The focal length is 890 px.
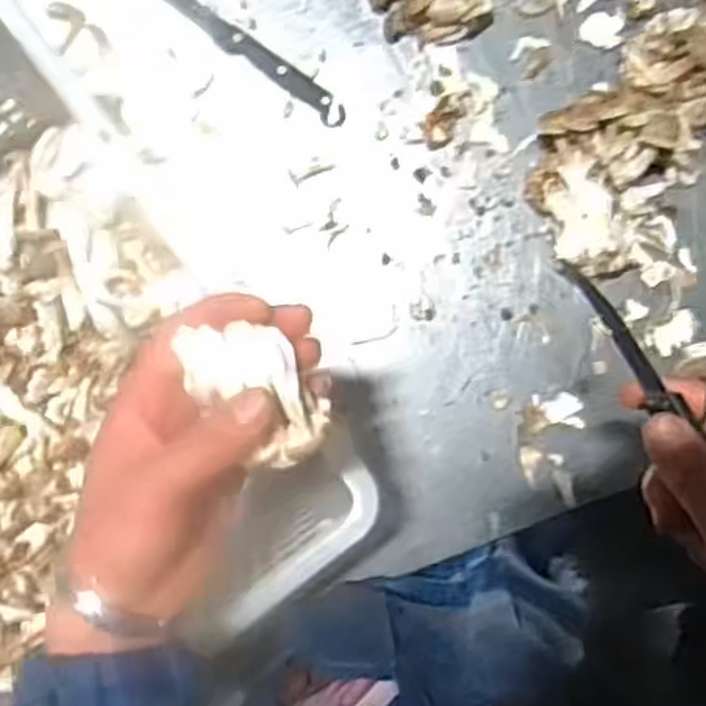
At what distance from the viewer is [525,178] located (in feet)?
2.061

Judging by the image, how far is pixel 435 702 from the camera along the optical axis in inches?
17.12

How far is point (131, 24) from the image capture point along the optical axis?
2.030 ft

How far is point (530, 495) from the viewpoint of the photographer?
0.633 meters

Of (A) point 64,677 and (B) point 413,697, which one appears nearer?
(A) point 64,677

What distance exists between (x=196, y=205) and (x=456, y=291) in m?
0.192

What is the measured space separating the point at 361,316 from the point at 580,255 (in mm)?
151

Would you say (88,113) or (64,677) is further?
(88,113)

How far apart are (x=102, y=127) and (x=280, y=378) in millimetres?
333

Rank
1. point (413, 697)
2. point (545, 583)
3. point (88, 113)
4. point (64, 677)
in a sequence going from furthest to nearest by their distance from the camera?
point (88, 113)
point (545, 583)
point (413, 697)
point (64, 677)

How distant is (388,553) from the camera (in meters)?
0.629

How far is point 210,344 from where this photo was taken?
0.363m

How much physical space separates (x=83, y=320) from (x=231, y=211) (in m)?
0.129

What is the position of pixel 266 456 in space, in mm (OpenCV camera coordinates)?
(-36, 43, 364)

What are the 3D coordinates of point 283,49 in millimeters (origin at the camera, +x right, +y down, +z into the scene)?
(-50, -208, 622)

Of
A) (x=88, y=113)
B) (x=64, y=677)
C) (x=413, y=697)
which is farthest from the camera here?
(x=88, y=113)

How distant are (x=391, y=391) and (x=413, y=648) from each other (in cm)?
19.9

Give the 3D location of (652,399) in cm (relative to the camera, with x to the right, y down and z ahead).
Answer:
(12.7, 2.0, 39.2)

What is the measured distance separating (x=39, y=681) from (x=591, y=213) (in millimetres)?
434

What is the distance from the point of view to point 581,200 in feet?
1.954

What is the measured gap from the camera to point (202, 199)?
0.627m

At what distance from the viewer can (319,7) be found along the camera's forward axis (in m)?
0.625

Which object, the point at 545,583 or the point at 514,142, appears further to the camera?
the point at 514,142
